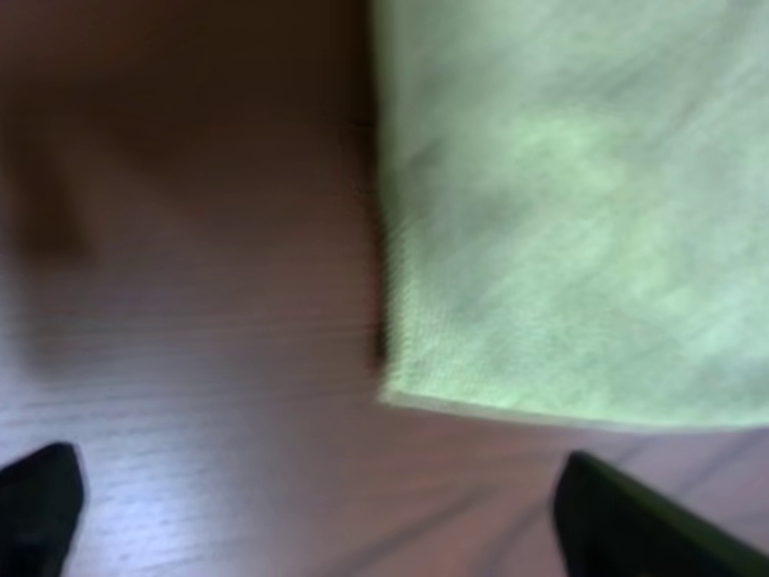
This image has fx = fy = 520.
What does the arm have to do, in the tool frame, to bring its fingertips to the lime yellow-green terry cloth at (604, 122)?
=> Right by 10.5 centimetres, then up by 4.4 centimetres, then forward by 12.2 centimetres
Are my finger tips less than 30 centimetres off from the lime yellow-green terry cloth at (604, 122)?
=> Yes
